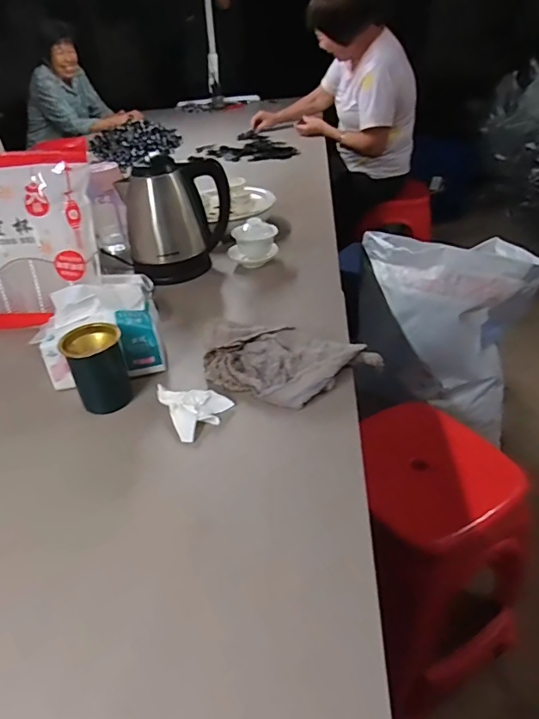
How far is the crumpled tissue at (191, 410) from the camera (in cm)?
61.9
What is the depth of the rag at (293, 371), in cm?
65.8
